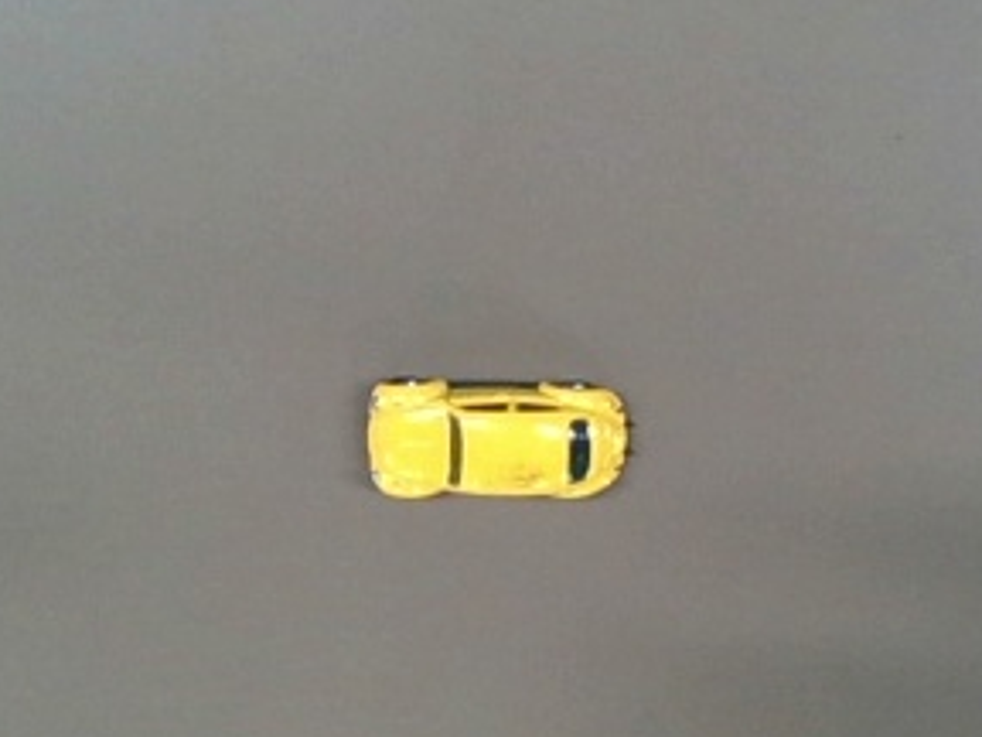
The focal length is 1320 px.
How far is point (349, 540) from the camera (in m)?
0.571
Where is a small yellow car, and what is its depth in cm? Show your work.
Pixel: (441, 435)
Edge pixels: (369, 438), (629, 438)
Size in the image = 629 - 369 = 260 px
True size ≈ 10.4 cm
Distance = focal length * true size / size in the image = 1320 * 10.4 / 260 = 52.8 cm
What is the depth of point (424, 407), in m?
0.527
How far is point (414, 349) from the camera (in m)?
0.556
